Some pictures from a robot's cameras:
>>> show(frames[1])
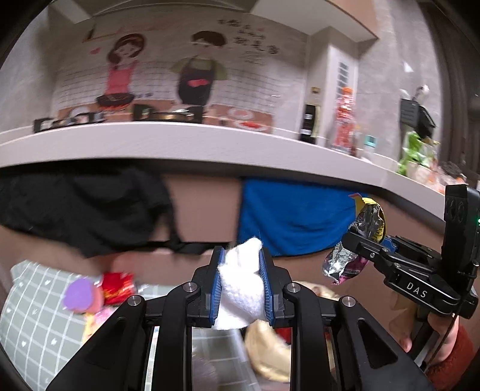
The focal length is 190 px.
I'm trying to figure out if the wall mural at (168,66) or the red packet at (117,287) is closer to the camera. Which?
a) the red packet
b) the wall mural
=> a
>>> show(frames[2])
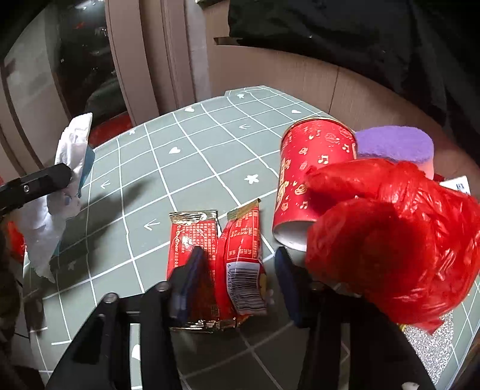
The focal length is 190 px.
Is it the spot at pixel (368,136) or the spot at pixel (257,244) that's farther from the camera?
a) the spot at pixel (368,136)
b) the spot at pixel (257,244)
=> a
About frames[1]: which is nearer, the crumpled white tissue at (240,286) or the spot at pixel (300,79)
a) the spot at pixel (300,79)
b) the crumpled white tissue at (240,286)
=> b
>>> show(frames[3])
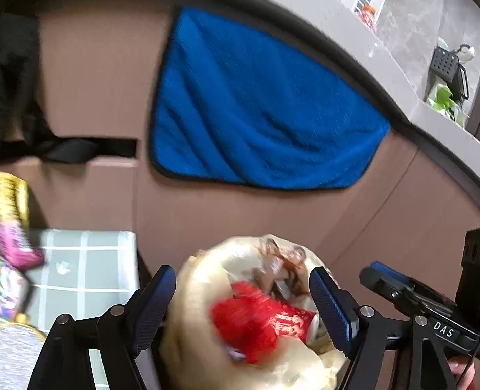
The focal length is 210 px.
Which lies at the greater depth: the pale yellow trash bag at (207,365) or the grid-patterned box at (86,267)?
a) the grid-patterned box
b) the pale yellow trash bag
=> a
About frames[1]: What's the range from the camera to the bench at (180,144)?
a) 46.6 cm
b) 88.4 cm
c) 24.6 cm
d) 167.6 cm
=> c
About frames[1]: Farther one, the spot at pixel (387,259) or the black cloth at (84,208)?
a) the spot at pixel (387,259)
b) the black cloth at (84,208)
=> b
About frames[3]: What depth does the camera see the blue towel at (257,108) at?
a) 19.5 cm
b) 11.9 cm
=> a
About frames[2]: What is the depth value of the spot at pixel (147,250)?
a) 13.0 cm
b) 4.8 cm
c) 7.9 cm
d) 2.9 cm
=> a
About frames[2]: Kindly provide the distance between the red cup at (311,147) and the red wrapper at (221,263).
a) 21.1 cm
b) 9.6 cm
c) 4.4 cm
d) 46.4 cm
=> b
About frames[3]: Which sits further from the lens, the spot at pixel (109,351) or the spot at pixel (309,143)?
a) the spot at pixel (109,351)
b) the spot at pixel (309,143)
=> b
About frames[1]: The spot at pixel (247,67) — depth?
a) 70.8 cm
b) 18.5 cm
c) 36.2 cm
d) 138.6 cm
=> a
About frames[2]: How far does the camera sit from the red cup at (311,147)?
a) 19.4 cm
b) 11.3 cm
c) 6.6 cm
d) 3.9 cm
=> b
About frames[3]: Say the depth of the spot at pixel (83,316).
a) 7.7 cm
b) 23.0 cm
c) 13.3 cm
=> c
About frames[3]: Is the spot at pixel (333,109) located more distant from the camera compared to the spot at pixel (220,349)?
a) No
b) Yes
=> b
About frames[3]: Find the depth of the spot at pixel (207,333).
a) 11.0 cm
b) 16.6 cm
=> b
